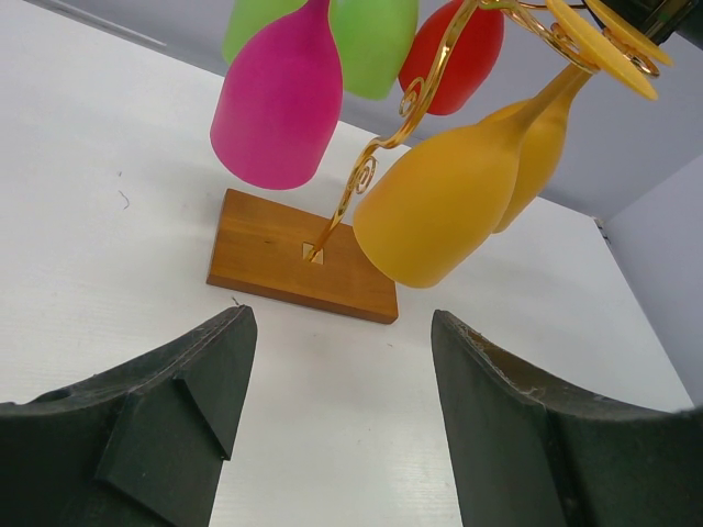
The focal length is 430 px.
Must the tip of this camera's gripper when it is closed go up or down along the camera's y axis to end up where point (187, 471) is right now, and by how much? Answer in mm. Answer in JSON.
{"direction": "down", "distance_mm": 28}

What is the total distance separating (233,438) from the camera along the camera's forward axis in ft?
0.408

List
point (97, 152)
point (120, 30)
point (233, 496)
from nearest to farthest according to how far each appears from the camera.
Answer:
point (233, 496) → point (97, 152) → point (120, 30)

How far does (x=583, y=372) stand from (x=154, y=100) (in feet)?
2.291

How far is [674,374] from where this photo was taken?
0.745 meters

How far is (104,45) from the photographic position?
0.550 m

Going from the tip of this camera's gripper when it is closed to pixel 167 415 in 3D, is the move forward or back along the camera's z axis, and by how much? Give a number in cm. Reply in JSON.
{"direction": "back", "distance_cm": 6.6}

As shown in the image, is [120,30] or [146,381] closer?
[146,381]

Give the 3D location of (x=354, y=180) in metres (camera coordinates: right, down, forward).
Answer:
(-0.002, -0.084, 0.417)

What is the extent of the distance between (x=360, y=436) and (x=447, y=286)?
0.258 m

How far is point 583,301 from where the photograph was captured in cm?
74.1

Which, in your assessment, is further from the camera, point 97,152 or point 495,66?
point 495,66

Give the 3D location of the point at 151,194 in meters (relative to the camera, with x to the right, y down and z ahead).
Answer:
(-0.218, -0.078, 0.454)

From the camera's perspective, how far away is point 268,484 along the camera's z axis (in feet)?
1.151

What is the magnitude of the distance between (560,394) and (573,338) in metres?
0.668

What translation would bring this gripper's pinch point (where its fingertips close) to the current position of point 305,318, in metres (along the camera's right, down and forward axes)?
(-0.049, 0.038, 0.307)

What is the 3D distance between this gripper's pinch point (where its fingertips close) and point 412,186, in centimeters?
13.1

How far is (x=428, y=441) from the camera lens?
17.40 inches

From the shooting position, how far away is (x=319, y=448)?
386mm

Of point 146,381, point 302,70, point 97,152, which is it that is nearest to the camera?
point 146,381

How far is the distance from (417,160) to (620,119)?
0.718m

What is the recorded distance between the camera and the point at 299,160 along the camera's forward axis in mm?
288

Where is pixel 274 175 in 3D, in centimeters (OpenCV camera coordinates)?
(-5.6, -6.3, 29.2)

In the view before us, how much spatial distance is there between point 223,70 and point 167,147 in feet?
0.716

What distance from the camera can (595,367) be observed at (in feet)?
2.129

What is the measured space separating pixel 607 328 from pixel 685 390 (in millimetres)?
178
